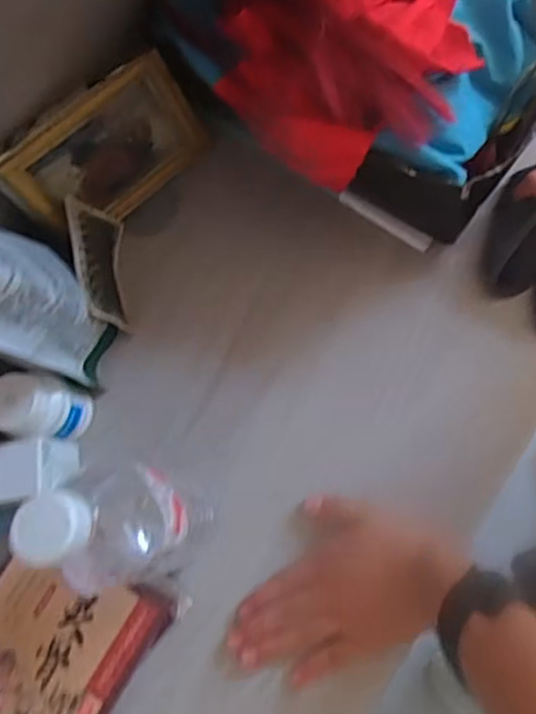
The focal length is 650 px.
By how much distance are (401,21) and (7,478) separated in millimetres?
439

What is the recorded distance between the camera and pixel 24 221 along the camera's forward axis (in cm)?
54.7

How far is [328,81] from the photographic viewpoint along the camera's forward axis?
1.454ft

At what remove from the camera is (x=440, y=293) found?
552 mm

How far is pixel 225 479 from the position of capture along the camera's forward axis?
54.8 cm

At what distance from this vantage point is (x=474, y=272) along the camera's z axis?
1.753 ft

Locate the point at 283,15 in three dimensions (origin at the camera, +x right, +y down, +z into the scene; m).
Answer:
(0.010, -0.251, 0.445)

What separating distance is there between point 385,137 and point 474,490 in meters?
0.28

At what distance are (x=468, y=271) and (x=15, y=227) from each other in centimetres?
37.7

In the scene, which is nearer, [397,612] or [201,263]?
[397,612]

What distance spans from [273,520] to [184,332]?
0.577 ft

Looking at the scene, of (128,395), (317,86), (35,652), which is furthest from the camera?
(128,395)

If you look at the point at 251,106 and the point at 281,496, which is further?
the point at 281,496

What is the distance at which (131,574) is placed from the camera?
1.693ft

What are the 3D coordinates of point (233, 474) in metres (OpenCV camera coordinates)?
(-0.025, 0.089, 0.550)

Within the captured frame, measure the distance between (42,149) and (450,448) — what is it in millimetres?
398

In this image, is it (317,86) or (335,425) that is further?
(335,425)

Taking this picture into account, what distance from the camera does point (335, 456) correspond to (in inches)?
21.69

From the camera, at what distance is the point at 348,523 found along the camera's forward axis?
1.655 ft

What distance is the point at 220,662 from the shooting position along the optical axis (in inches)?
20.60

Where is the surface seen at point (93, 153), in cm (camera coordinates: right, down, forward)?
(-14.5, -17.2, 54.4)

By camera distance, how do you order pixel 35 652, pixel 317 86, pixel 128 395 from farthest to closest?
1. pixel 128 395
2. pixel 35 652
3. pixel 317 86

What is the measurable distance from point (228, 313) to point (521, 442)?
0.893 feet
